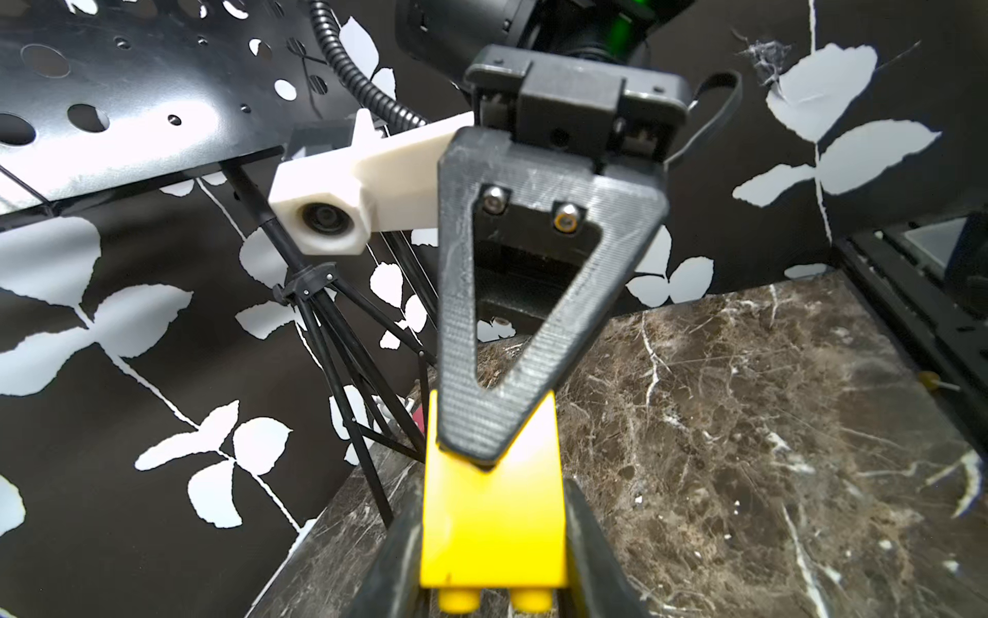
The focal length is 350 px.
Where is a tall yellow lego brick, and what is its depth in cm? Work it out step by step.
Position in the image: (495, 513)
Opposite edges: (423, 505), (563, 501)
Size in the image = sqrt((563 - 423)^2 + (505 - 501)^2) = 140 px
True size: about 3.1 cm
Distance = focal length * true size / size in the image = 350 * 3.1 / 140 = 7.8 cm
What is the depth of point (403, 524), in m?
0.078
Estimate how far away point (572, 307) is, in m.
0.086
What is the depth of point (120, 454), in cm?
41.2
